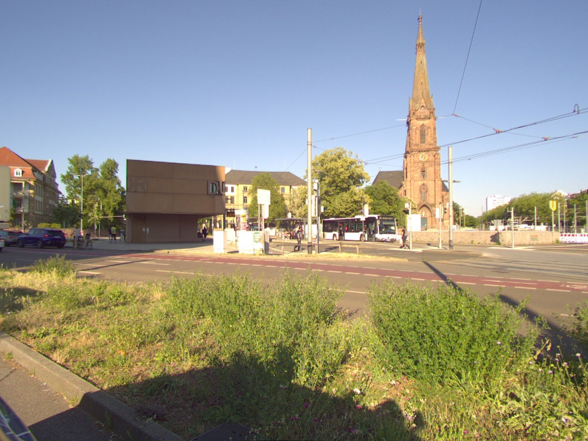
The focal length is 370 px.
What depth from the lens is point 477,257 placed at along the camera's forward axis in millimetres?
21224

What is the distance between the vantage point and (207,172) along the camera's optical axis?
35.8 meters

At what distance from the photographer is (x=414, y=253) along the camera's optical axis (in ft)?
82.7

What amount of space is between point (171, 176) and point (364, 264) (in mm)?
24294

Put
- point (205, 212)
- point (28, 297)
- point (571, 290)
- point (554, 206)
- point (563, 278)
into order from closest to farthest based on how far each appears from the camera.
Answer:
point (28, 297) < point (571, 290) < point (563, 278) < point (205, 212) < point (554, 206)

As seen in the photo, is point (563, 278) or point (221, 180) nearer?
point (563, 278)

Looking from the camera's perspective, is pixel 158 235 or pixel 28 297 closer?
pixel 28 297

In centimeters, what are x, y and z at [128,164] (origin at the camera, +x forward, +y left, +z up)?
(3274, 1503, 492)

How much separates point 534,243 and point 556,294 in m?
34.3

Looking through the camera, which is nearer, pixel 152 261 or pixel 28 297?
pixel 28 297

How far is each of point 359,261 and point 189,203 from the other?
2257 centimetres

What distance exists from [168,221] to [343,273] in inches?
1140

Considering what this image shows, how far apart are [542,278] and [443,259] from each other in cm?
806

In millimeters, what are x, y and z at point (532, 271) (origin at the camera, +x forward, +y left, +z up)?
(13537, -8615, -1789)

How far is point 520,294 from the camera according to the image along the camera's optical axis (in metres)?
8.49

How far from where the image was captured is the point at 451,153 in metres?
26.3

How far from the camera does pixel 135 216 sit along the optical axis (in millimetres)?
36241

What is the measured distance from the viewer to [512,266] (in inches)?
608

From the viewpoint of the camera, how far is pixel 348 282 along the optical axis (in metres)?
10.4

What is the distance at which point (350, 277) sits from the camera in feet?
38.2

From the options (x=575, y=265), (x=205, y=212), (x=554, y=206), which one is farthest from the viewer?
(x=554, y=206)

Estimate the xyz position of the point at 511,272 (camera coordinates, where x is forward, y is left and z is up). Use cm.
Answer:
(1344, -783, -182)

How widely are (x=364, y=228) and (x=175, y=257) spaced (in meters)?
24.6
